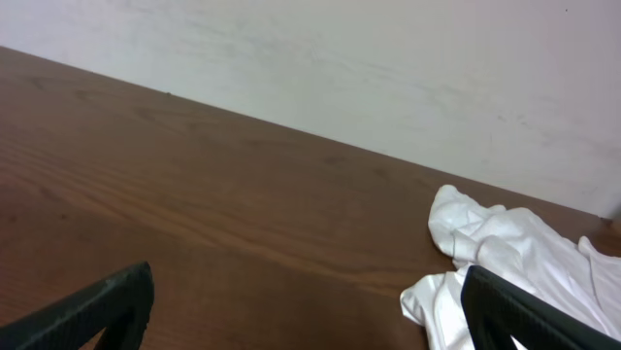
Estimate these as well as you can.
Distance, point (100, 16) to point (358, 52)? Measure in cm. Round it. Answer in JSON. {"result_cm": 47}
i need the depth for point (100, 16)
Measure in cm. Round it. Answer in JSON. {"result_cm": 57}
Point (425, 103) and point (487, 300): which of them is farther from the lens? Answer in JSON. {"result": "point (425, 103)"}
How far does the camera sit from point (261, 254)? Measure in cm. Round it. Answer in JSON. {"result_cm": 32}
